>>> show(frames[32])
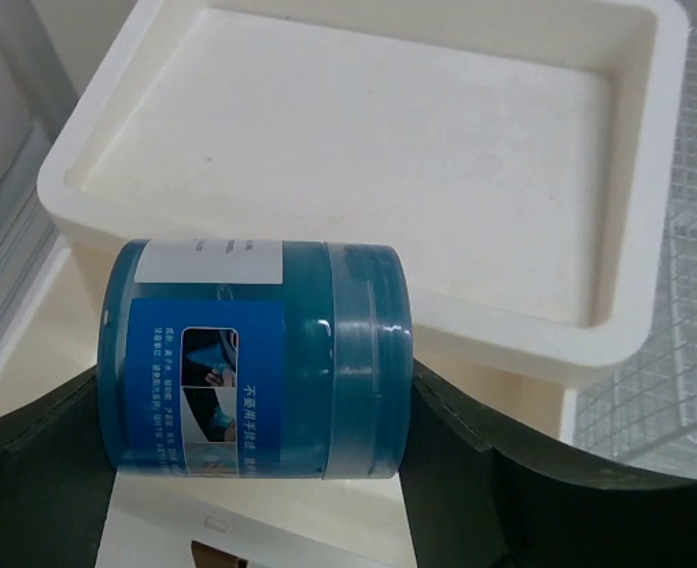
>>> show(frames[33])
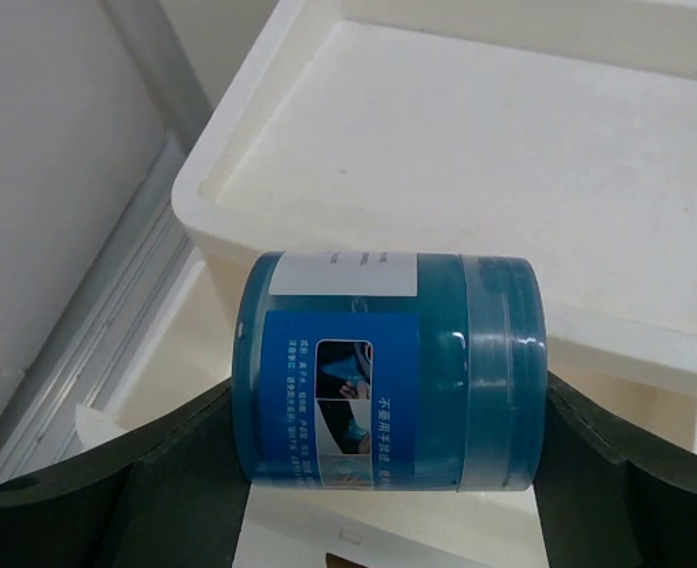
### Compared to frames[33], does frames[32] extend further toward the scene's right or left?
Right

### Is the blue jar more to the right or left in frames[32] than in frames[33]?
Left

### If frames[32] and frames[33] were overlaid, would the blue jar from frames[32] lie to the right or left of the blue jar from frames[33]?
Left

